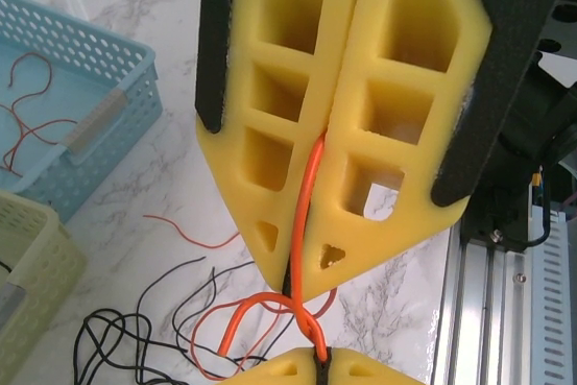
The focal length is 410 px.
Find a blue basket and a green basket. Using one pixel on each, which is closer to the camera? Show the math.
Blue basket: at (104, 75), depth ≈ 48.3 cm
Green basket: at (37, 292), depth ≈ 33.0 cm
Compare the depths: 33.0 < 48.3
Closer: green basket
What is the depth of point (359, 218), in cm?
7.0
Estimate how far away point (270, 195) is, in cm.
7.6
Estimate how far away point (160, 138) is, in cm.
47.1
